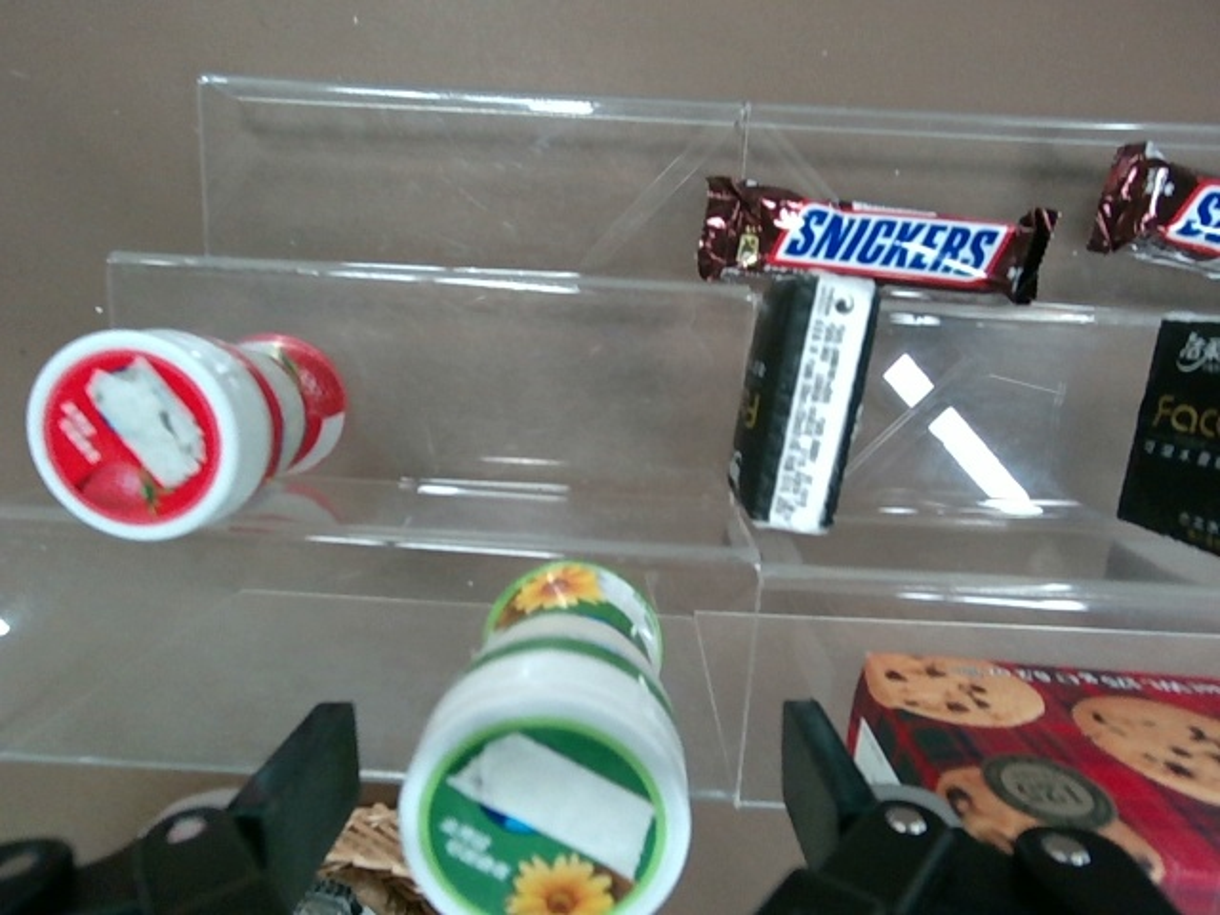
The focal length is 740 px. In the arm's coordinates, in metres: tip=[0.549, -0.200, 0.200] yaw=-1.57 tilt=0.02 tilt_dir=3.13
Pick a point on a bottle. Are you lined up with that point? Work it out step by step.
Bottle: pixel (555, 782)
Spot straight below the gripper: (572, 710)
Offset right in the picture ~ -0.002 m
Offset up in the picture ~ -0.002 m
Picture right, in the arm's axes = (cos(yaw), sin(yaw)) = (cos(-1.57), sin(-1.57)) = (0.001, -1.000)
Picture up, in the arm's axes = (-sin(yaw), cos(yaw)) = (1.000, 0.001)
Move = offset right * picture right + offset up * picture up = -0.002 * (0.001, -1.000) + (-0.002) * (1.000, 0.001) = (-0.002, 0.002) m
New position = tip + move = (0.549, -0.200) + (-0.002, 0.002) = (0.547, -0.198) m
Distance to move = sqrt((-0.002)**2 + 0.002**2) = 0.003 m
Lined up (within 0.02 m)? 0.003 < 0.02, so yes
